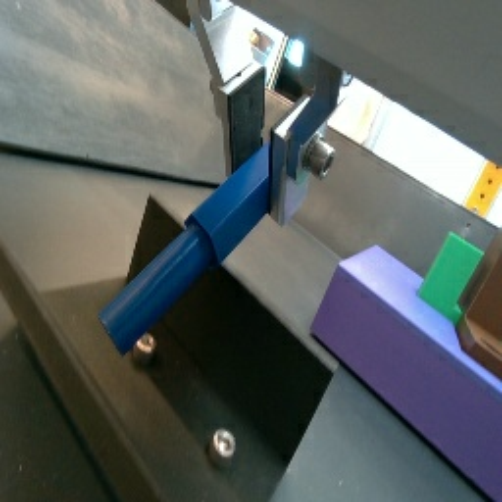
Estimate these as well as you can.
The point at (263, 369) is three centimetres above the table.
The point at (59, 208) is zero centimetres above the table.
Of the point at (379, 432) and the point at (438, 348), the point at (379, 432) is lower.
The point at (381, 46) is twelve centimetres above the table.
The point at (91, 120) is three centimetres above the table.
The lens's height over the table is ten centimetres.
